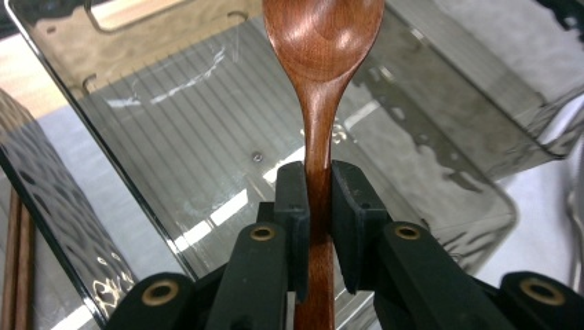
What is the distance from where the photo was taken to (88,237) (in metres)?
0.155

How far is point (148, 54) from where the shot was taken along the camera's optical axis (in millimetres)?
237

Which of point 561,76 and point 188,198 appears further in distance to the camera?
point 561,76

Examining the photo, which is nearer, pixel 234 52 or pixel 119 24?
pixel 119 24

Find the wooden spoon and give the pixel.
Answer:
(318, 103)

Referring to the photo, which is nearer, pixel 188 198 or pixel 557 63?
pixel 188 198

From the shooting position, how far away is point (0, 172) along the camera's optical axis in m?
0.193

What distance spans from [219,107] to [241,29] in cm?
8.3

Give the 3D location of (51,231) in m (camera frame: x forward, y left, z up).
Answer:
(0.122, 0.099, -0.027)

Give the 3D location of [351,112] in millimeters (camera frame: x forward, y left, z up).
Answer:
(249, -50, 44)

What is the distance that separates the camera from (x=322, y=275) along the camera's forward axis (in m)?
0.091

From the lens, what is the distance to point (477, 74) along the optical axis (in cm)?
29.6

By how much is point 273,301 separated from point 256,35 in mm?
259

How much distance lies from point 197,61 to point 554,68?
0.326 meters

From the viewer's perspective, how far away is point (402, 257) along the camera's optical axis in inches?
2.42

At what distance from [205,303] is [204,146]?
170 millimetres

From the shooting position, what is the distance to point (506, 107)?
28.6 cm

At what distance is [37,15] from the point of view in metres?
0.169
